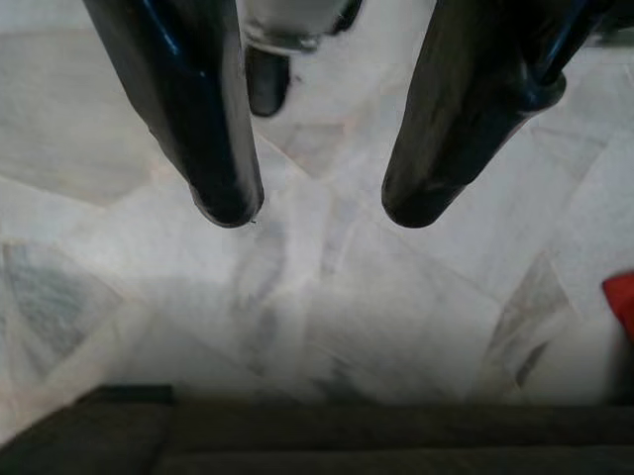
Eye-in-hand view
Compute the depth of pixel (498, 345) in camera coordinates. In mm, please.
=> The camera is 743 mm from pixel (498, 345).
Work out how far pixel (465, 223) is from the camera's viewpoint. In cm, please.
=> Pixel (465, 223) sits about 69.0 cm away.
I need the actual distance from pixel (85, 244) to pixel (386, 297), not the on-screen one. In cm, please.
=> Somewhere around 49.2 cm.
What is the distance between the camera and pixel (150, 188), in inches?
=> Its depth is about 23.5 in.
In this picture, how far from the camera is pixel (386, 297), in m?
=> Around 0.685 m.
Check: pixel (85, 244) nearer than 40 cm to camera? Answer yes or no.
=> no
